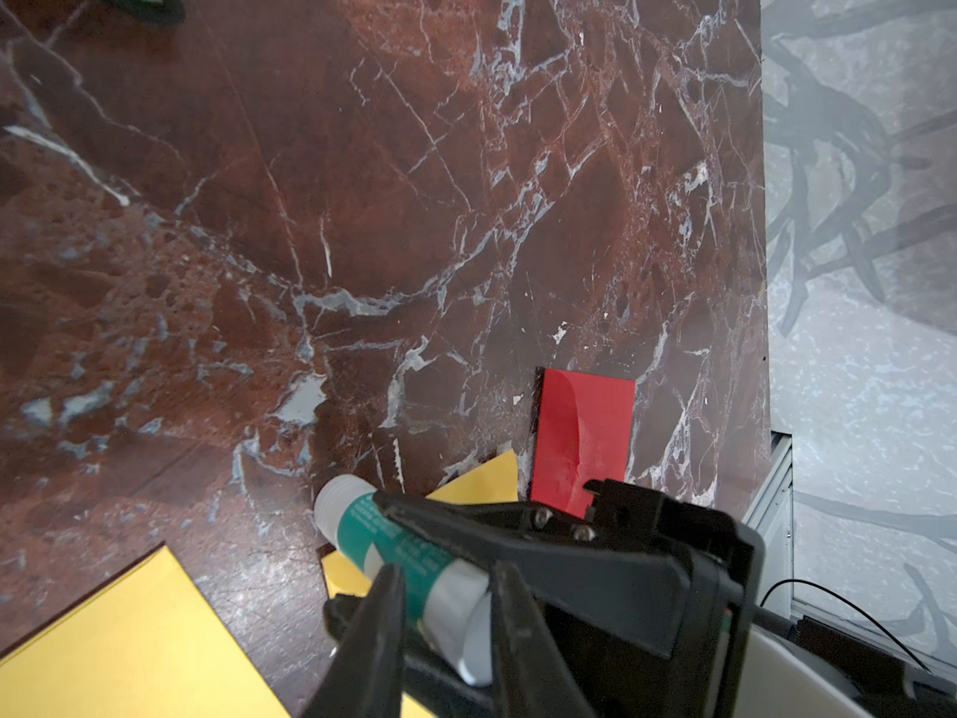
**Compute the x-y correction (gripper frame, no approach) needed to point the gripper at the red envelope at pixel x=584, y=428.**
right: 9.0 centimetres, then down: 6.9 centimetres

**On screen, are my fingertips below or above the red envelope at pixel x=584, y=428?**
below

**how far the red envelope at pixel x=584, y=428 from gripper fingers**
about 19.1 centimetres

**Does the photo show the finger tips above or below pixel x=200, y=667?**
above

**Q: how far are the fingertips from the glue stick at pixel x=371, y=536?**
about 3.8 centimetres

